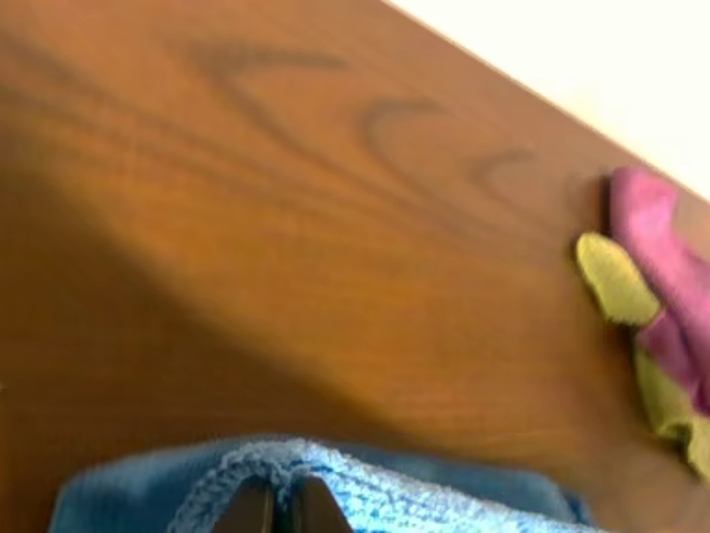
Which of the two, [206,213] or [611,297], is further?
[611,297]

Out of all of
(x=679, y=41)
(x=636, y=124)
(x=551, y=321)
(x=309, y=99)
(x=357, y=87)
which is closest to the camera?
(x=309, y=99)

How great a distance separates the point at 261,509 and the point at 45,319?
11.6 centimetres

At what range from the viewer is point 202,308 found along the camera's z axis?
205 millimetres

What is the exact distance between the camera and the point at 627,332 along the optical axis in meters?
0.49

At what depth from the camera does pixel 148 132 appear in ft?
0.70

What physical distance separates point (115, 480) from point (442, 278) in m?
0.21

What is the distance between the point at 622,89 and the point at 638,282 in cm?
18.7

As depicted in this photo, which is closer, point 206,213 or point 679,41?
point 206,213

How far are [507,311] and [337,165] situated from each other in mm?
143

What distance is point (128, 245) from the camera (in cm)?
19.1

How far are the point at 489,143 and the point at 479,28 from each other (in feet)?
0.29

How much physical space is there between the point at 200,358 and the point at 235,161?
8.5 cm

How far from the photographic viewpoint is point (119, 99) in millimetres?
208

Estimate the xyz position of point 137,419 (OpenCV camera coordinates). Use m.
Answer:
(-0.066, 0.046, 0.174)

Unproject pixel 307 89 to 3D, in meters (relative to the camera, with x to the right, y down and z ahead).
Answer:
(-0.024, -0.085, 0.292)

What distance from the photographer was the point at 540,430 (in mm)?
348

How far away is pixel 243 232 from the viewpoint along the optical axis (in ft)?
0.76

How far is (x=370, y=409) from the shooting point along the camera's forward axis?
251 mm

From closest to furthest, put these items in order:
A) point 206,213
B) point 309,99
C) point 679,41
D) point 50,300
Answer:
point 50,300 < point 206,213 < point 309,99 < point 679,41

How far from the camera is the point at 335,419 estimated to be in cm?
23.4

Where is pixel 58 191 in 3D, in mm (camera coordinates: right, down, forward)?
(-93, -24, 179)

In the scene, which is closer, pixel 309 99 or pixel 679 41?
pixel 309 99
